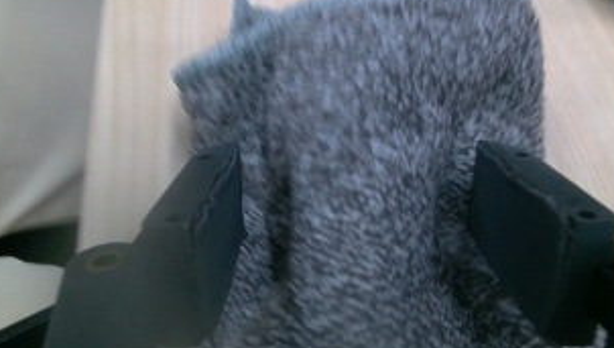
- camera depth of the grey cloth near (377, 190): 4in
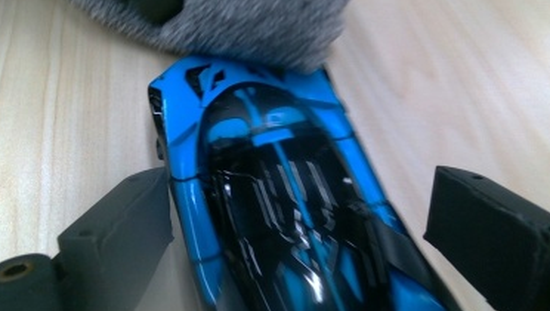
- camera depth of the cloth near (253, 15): 5in
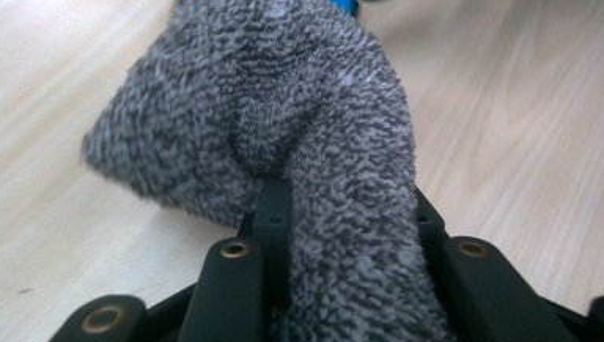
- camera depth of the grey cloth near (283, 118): 3in
